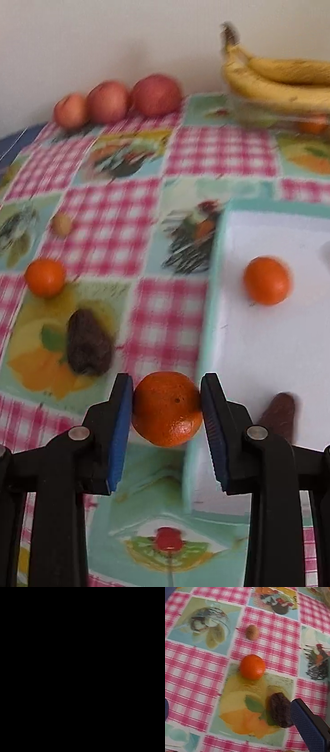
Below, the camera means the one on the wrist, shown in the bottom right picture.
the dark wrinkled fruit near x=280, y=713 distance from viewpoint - 18.4 cm
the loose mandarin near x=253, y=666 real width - 3.9 cm
